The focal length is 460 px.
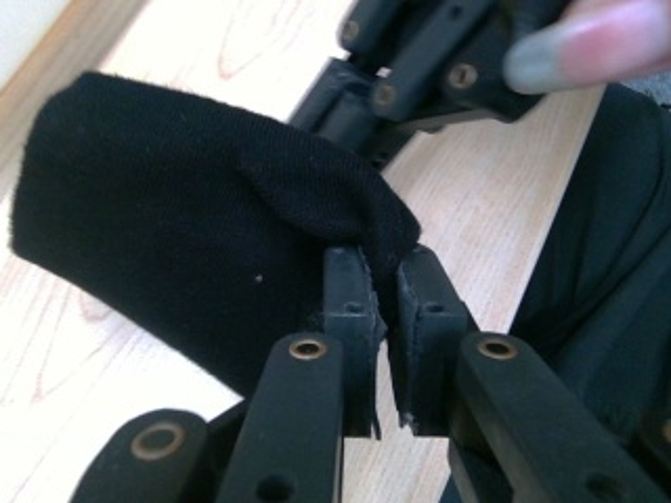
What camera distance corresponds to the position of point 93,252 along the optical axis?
0.091 metres

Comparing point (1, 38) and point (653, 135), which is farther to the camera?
point (653, 135)

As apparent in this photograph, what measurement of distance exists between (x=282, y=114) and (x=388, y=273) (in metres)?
0.099

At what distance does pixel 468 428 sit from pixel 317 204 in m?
0.047

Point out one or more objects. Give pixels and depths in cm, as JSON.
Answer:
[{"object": "sock", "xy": [189, 233], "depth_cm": 8.5}]

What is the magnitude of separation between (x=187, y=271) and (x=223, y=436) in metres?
0.038

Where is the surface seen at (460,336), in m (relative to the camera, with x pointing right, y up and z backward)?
(0.020, -0.014, -0.075)

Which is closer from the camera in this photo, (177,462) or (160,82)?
(177,462)

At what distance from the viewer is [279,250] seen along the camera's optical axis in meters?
0.090

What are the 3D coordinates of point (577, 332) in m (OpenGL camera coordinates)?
(0.129, -0.043, -0.243)

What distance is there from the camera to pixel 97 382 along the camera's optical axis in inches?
5.71

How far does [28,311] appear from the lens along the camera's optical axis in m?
0.149

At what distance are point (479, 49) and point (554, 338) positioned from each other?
0.205 metres

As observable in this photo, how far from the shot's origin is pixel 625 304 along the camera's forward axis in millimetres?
234

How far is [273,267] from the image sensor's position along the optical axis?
0.090m

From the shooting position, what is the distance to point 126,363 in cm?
14.7

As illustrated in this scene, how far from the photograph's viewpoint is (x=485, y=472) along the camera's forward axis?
66 mm

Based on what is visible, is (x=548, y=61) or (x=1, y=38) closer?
(x=548, y=61)
